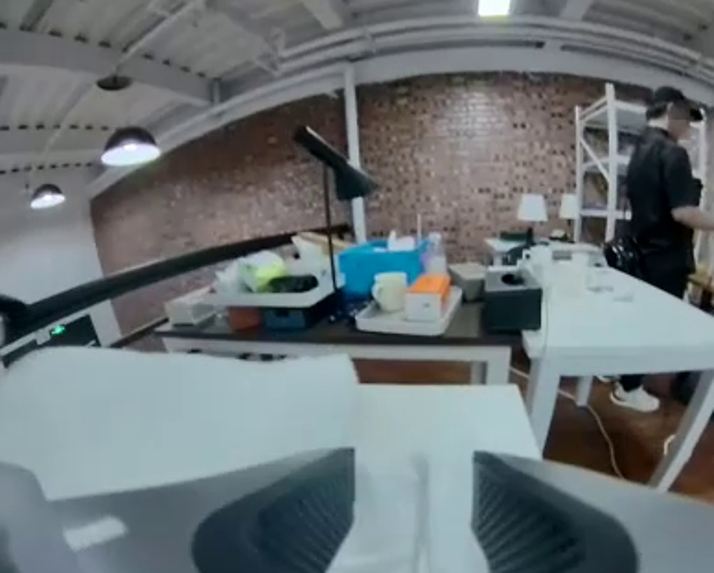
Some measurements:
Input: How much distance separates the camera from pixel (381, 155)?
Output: 263.6 centimeters
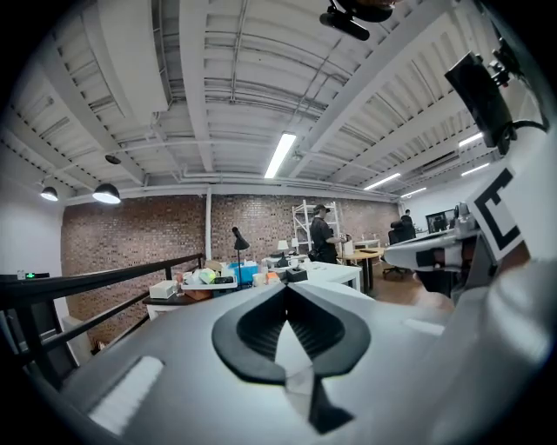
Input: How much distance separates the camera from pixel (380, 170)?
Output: 361.8 centimeters
